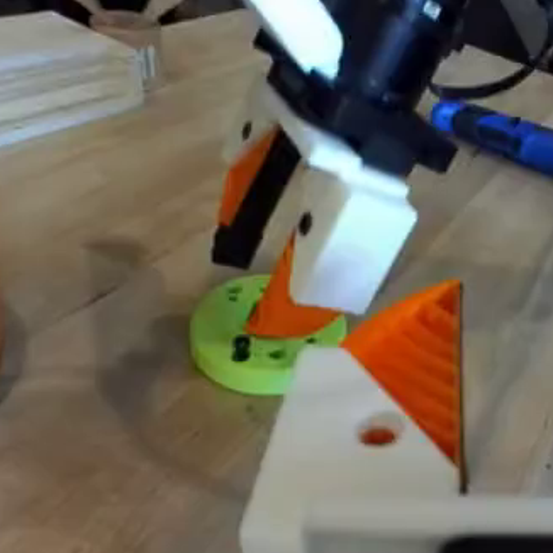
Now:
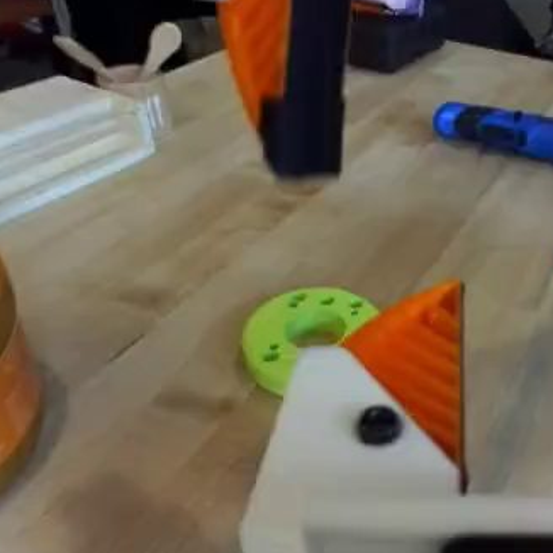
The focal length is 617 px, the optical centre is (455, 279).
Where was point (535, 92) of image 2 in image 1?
[532, 101]
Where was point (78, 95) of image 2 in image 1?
[70, 34]
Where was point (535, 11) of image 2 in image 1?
[532, 23]
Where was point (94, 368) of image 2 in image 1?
[59, 316]
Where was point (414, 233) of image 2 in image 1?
hidden
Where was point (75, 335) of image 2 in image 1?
[42, 279]
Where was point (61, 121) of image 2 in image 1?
[49, 57]
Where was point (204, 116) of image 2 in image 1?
[197, 75]
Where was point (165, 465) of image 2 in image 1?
[127, 424]
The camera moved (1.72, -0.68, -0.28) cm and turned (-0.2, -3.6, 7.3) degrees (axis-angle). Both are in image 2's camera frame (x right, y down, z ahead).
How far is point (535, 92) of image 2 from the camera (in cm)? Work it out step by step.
Match in image 1: (532, 101)
Lens distortion: small
Without the rotation = (532, 101) rotated by (0.2, 3.6, -7.3) degrees = (548, 86)
Shift in x = 548 - 535 = 13 px
Pixels from centre = 548 - 455 = 93 px
Depth = (focal length * move right - pixels from centre * move ahead) / shift = (617 * 1.72 - 93 * (-0.28)) / 13 = (1061.24 - (-26.04)) / 13 = 1087.28 / 13 = 83.6 cm
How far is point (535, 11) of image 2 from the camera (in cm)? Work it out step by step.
Match in image 1: (532, 23)
Lens distortion: small
Without the rotation = (532, 23) rotated by (0.2, 3.6, -7.3) degrees = (538, 8)
Shift in x = 538 - 535 = 3 px, too small to triangulate
Depth ~ 234.7 cm
